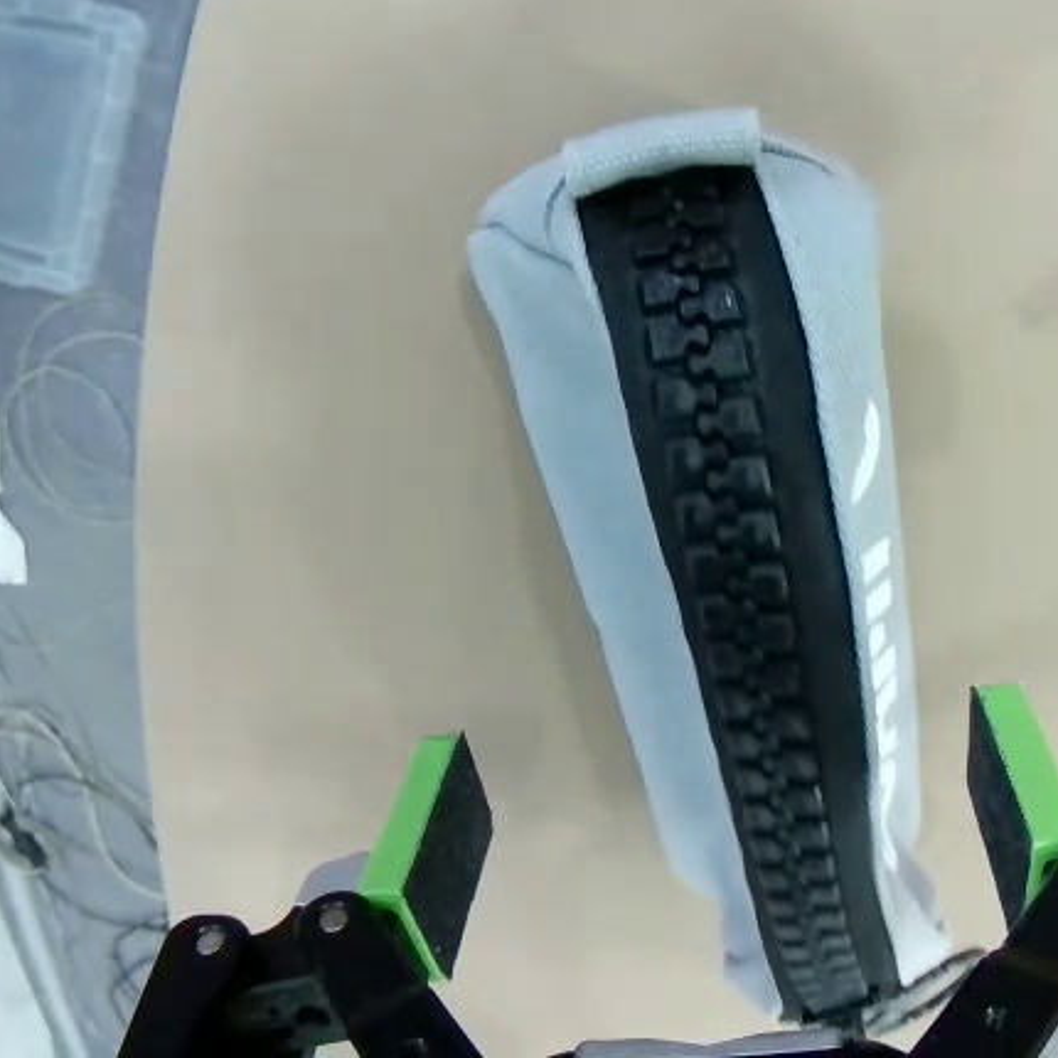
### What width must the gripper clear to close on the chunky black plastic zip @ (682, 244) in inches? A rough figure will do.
1 in

